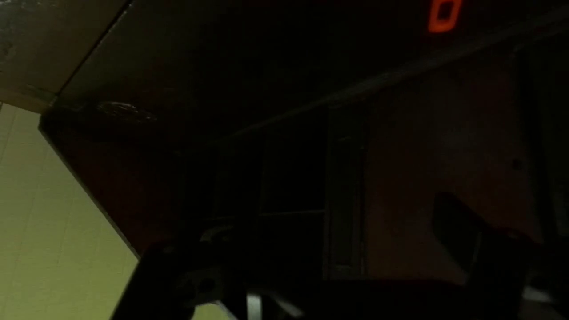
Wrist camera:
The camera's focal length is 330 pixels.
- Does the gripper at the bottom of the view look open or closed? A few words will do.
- Apparently open, though it's dark
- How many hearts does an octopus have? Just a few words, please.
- Three hearts
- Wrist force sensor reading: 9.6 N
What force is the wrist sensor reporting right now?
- The wrist sensor is reporting a force of 9.6 N.
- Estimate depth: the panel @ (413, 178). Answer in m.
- Around 0.315m.
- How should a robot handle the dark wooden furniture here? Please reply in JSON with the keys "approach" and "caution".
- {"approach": "move slowly and make only light contact", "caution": "the recesses are in deep shadow, so add light before reaching in"}
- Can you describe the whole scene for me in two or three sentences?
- The view is very dark and tilted, showing what looks like dark wooden furniture with reddish-brown panels and shadowy recesses. A pale yellowish-green surface with faint grid lines is visible on the left, and a small glowing red-orange shape stands out near the top right. Dark shapes that are probably parts of the gripper poke in along the bottom edge.
